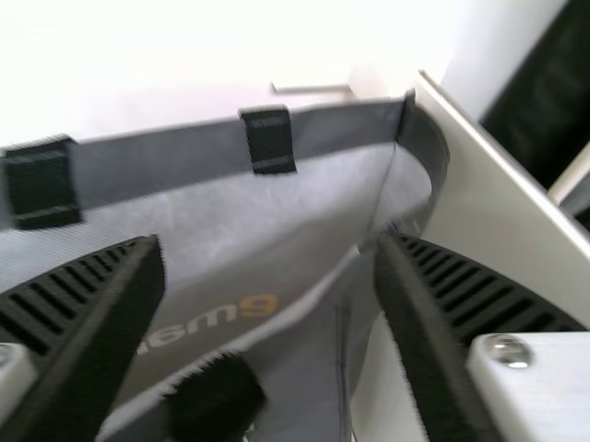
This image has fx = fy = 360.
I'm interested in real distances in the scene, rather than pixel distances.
Input: Report the point-to-point distance between the spot at <37, 312> and the spot at <38, 343>. No need to be exact.
Output: Estimated: 0.01m.
Input: How far off is the spot at <37, 312> from whoever took this picture? No need to be exact.
Output: It's about 0.08m away.
Input: What's the z-distance of the spot at <38, 343> from the camera? No need to be exact.
Output: I'd estimate 0.07m.
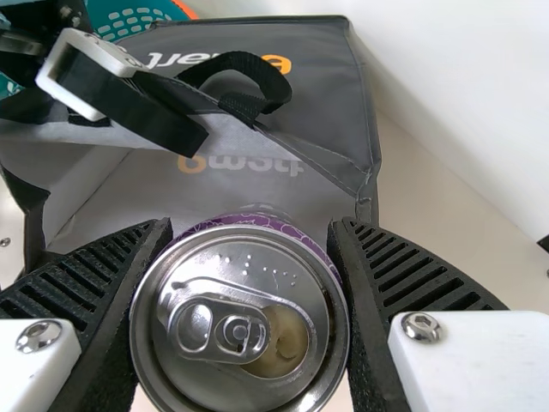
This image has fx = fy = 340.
Input: Report the point-to-point distance between the can at <241, 318> and the teal basket at <129, 19>. No need to be exact.
Output: Estimated: 0.84m.
Input: How far off is the can at <241, 318> from whoever took this picture? No need to be exact.
Output: It's about 0.08m away.
Input: What's the z-distance of the teal basket at <129, 19> from the camera? No need to be exact.
Output: I'd estimate 0.73m.
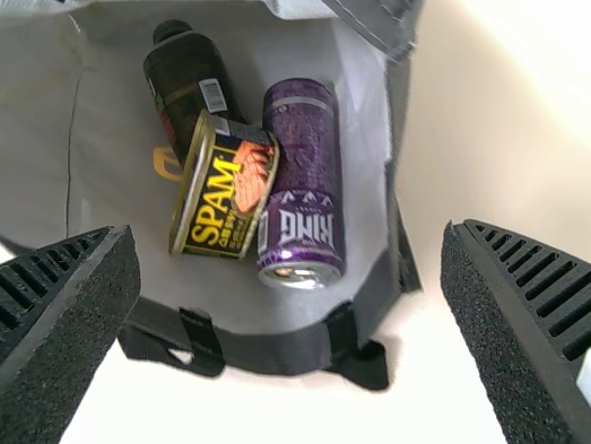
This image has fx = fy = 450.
Input: Report the point-to-point distance between the SPAM tin at <227, 196> and the dark bottle at <188, 77>. No need to be exact.
Output: Estimated: 0.12m.
Input: How far off is the spot at <264, 196> from whoever took this picture? No need to be exact.
Output: It's about 0.30m away.
Input: What's the z-distance of the dark bottle at <188, 77> from the camera? No need to be exact.
Output: I'd estimate 0.35m.
